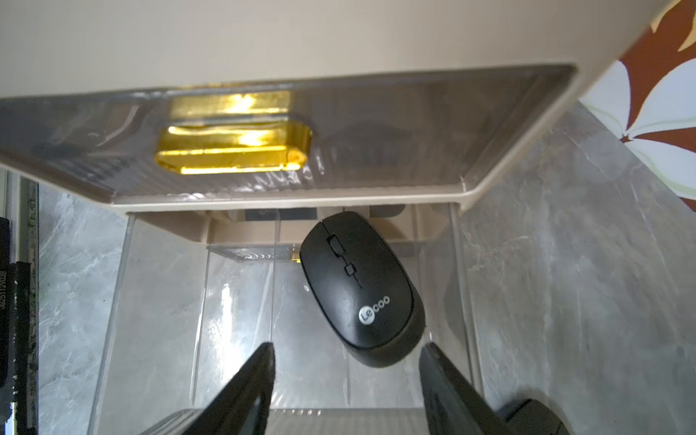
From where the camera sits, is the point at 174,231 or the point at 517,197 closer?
the point at 174,231

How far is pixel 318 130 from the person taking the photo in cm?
8.1

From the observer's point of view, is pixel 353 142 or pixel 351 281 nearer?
pixel 353 142

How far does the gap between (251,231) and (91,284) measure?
241 mm

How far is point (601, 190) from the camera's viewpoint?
280 mm

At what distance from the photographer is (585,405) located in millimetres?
217

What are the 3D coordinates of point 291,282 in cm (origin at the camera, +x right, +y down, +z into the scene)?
(-6.0, 6.8, 26.9)

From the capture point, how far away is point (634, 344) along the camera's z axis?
23.0cm

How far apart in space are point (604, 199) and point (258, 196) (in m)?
0.371

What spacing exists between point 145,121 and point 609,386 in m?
0.376

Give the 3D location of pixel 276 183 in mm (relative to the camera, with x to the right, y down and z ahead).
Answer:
(-33, -15, 114)

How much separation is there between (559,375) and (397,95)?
0.295 m

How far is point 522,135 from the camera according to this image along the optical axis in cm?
8.0

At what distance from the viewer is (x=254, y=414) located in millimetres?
78

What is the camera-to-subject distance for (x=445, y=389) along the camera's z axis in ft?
0.236

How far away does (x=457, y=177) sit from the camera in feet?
0.360

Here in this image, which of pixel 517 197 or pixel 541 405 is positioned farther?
pixel 517 197
